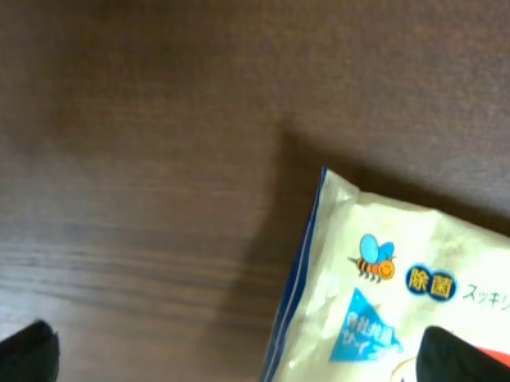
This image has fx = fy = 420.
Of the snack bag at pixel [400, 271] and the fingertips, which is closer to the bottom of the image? The fingertips are nearer the bottom of the image than the snack bag at pixel [400, 271].
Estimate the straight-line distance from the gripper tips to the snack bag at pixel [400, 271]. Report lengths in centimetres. About 10cm from the snack bag at pixel [400, 271].
